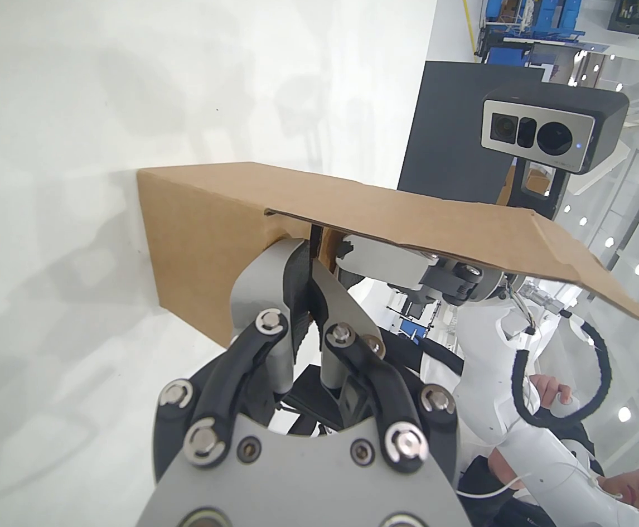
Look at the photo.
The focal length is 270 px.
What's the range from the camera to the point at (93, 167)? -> Roughly 10.5 centimeters
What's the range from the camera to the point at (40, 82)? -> Roughly 8.1 centimeters
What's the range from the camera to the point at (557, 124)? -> Roughly 13.8 centimeters
